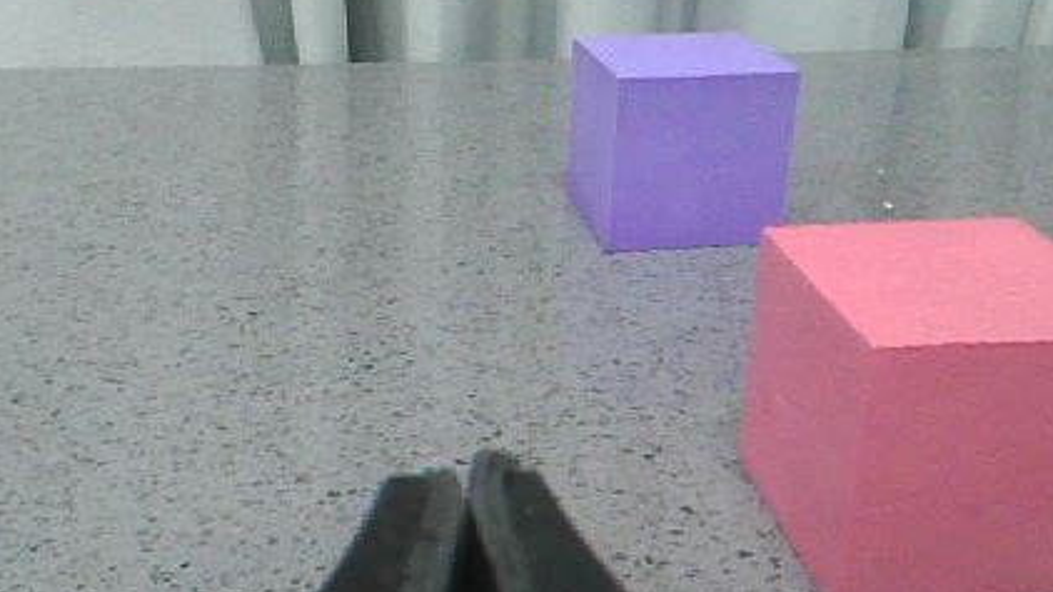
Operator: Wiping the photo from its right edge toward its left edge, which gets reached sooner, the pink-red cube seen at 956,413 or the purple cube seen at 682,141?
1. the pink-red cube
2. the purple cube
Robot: 1
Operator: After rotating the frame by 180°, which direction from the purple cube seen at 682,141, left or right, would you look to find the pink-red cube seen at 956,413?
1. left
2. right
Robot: 1
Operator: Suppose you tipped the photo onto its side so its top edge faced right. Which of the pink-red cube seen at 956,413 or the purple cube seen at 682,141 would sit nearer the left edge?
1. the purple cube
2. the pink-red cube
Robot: 2
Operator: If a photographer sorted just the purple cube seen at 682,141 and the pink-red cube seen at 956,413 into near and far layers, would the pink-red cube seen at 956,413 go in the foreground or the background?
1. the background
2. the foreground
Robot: 2
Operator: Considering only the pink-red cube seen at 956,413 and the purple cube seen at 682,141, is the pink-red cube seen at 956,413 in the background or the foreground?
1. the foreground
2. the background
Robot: 1
